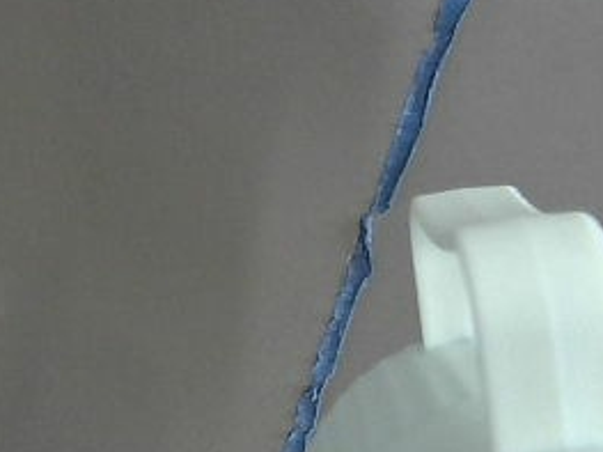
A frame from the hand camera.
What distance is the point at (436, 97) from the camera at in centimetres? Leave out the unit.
35.5
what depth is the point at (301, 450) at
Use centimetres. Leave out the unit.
38.4
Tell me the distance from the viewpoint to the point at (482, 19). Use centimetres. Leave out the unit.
35.1
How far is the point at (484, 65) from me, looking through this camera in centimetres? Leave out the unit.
35.5
